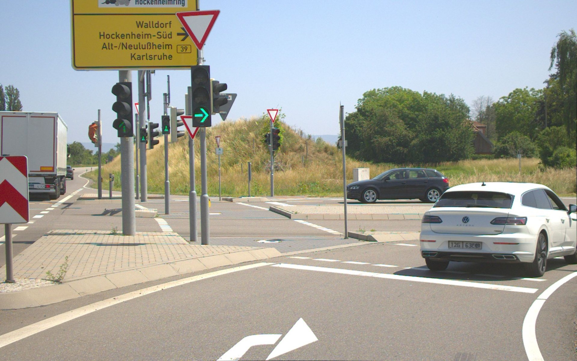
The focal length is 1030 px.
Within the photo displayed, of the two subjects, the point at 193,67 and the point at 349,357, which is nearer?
the point at 349,357

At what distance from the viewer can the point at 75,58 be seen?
69.6 ft

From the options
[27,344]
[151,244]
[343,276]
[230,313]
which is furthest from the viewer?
[151,244]

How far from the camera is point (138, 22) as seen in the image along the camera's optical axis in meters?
21.4

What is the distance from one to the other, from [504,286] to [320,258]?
179 inches

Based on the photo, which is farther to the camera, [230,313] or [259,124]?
[259,124]

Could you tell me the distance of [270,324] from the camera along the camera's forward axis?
10213mm

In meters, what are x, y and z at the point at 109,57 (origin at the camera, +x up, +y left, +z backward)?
(2.46, 3.67, -21.31)

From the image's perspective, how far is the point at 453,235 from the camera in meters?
15.0

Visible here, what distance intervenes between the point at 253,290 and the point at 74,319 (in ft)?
10.6

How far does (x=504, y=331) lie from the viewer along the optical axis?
10.0 m

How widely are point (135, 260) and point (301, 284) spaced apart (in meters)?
2.76

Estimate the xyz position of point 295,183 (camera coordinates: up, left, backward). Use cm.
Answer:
(-38, -49, -5706)

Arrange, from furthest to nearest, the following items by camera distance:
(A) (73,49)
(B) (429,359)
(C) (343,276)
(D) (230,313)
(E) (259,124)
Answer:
(E) (259,124), (A) (73,49), (C) (343,276), (D) (230,313), (B) (429,359)

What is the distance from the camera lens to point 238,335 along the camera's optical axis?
9.48 m

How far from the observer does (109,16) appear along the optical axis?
69.8 feet

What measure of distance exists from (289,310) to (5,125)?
1437 inches

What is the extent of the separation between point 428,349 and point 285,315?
235cm

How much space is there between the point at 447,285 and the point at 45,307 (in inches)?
233

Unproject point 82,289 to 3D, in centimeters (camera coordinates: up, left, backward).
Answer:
(-134, 242, -1226)

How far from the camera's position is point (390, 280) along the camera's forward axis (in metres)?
14.8

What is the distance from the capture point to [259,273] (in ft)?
50.6

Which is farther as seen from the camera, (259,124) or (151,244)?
(259,124)
